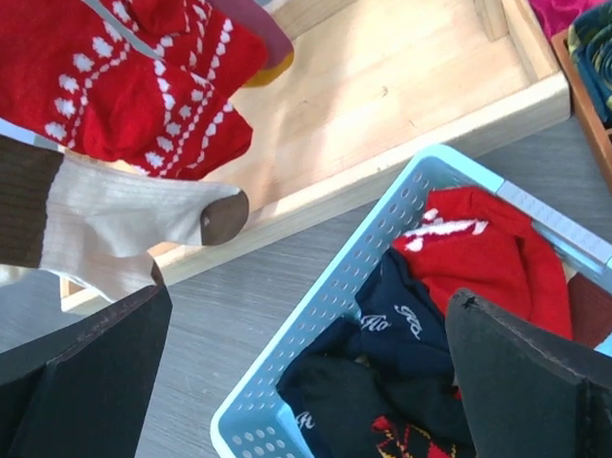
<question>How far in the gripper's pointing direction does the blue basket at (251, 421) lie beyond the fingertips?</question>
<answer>2.6 inches</answer>
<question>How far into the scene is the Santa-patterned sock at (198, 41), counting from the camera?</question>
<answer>13.7 inches</answer>
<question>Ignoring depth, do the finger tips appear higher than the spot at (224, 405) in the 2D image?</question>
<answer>Yes</answer>
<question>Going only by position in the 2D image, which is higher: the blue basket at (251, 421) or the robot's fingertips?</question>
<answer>The robot's fingertips</answer>
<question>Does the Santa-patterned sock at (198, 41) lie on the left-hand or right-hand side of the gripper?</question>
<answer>Left</answer>
